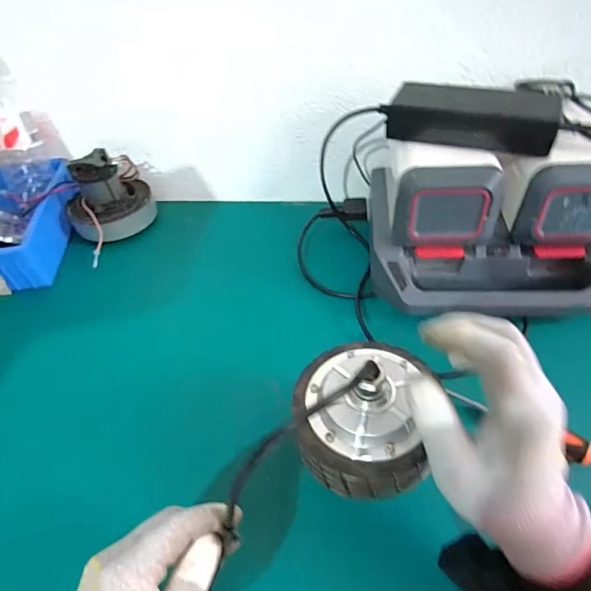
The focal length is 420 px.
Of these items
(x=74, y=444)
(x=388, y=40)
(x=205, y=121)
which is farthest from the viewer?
(x=205, y=121)

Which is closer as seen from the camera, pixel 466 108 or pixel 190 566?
pixel 190 566

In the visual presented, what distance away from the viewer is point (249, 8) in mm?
557

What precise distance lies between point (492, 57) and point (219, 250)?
18.14 inches

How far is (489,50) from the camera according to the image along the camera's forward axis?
549 mm

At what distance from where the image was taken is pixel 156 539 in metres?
0.240

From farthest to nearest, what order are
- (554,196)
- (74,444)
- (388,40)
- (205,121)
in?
(205,121) > (388,40) > (74,444) > (554,196)

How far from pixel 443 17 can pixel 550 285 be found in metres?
0.345

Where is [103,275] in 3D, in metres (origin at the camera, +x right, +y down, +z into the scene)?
(-0.285, -0.028, 0.643)

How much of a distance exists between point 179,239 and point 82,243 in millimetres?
146

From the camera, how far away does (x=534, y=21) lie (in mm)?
527

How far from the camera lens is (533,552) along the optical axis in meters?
0.224

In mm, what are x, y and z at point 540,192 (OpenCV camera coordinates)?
(253, -105, 429)

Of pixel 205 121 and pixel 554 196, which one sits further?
pixel 205 121

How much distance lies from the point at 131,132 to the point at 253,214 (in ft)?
0.724

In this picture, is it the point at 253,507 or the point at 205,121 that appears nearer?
the point at 253,507

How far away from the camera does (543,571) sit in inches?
8.73

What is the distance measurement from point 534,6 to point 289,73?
308 millimetres

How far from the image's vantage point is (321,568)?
34.0 cm

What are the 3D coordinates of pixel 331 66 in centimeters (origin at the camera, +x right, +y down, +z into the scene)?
(5.0, -30.2, 58.5)

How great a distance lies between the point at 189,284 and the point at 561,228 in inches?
19.37

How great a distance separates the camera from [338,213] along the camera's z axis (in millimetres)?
623

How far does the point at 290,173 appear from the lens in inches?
26.67
